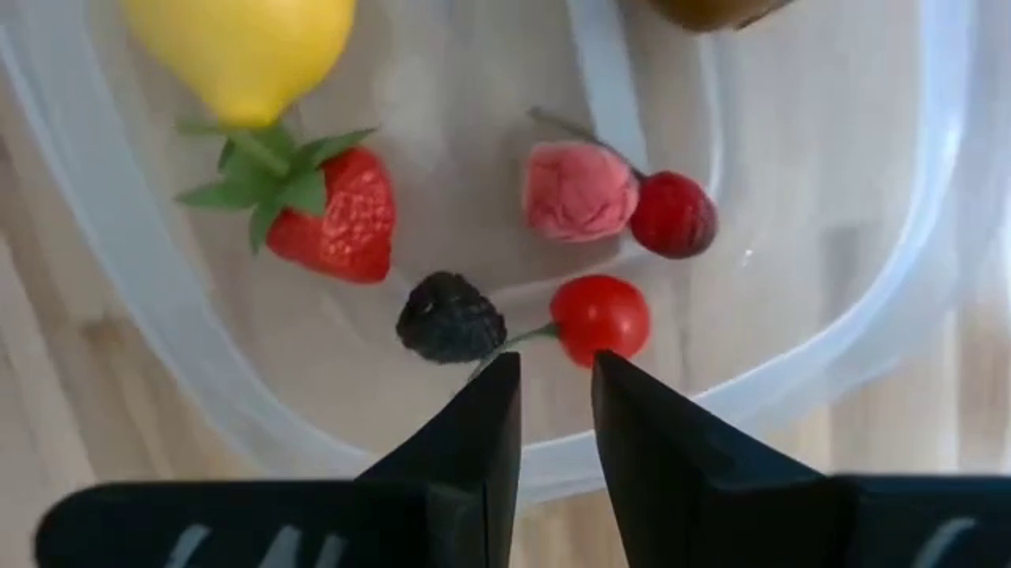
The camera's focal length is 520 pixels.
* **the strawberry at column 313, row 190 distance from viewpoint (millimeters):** 127
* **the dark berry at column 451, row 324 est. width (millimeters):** 26
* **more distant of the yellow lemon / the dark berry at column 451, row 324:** dark berry
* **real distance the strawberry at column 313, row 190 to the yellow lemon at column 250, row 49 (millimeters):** 36
